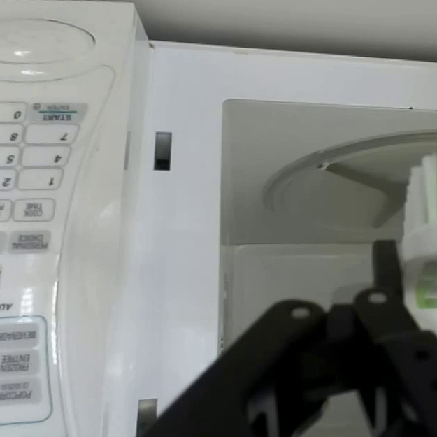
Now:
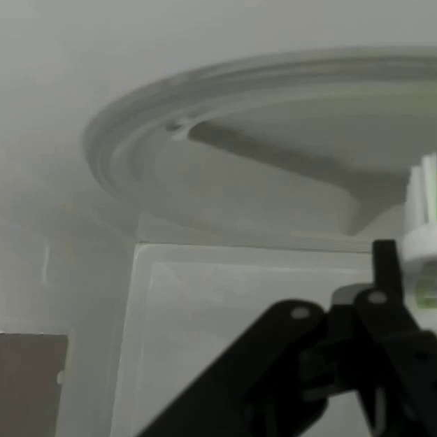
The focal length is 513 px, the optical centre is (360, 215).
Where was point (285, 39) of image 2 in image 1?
[378, 132]
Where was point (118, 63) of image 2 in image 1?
[311, 143]
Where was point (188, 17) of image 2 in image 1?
[348, 127]
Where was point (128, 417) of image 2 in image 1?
hidden
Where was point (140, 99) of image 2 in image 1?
[309, 156]
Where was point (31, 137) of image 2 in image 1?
[245, 176]
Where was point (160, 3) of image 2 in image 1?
[342, 124]
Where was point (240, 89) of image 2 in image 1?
[353, 149]
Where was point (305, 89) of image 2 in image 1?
[379, 148]
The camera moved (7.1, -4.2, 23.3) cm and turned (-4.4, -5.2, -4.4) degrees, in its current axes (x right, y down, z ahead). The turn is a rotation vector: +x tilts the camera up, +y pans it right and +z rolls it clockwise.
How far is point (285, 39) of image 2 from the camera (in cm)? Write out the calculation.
In image 1: (378, 132)
Lens distortion: small
Corrected for the turn = (378, 132) rotated by (4.4, 5.2, 4.4) degrees = (434, 94)
Disparity in x = 434 − 285 = 149 px
Pixels from centre = 434 − 360 = 74 px
Depth = (focal length × move right − pixels from centre × move ahead) / disparity = (513 × 7.1 − 74 × 23.3) / 149 = (3642.3 − 1724.2) / 149 = 1918.1 / 149 = 12.9 cm
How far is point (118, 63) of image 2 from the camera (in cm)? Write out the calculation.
In image 1: (311, 143)
Lens distortion: small
Corrected for the turn = (311, 143) rotated by (4.4, 5.2, 4.4) degrees = (365, 101)
Disparity in x = 365 − 118 = 247 px
Pixels from centre = 365 − 360 = 5 px
Depth = (focal length × move right − pixels from centre × move ahead) / disparity = (513 × 7.1 − 5 × 23.3) / 247 = (3642.3 − 116.5) / 247 = 3525.8 / 247 = 14.3 cm
